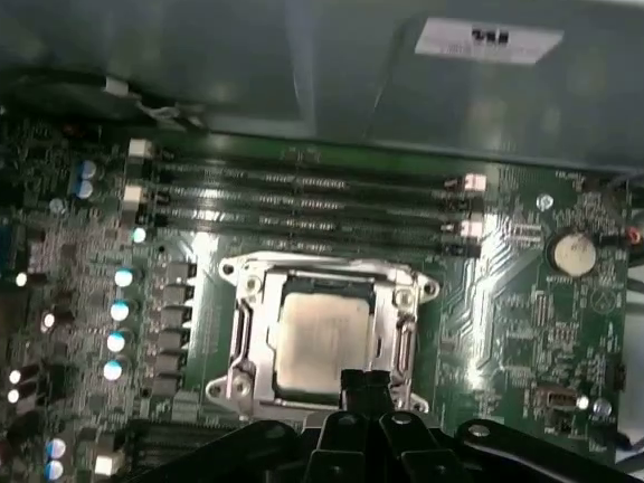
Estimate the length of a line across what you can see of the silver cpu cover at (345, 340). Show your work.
Real size ≈ 8.2 cm
Endpoints: (232, 332), (414, 346)
Apparent size = √((414 - 232)² + (346 - 332)²) = 183 px
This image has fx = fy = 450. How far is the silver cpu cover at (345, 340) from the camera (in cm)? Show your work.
Depth = focal length × real size / apparent size = 450 × 8.2 / 183 = 20.2 cm
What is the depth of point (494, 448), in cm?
10.3
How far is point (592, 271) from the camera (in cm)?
21.1
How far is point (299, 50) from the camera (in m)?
0.118
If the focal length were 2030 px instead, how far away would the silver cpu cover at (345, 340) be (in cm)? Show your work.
Depth = focal length × real size / apparent size = 2030 × 8.2 / 183 = 91.0 cm
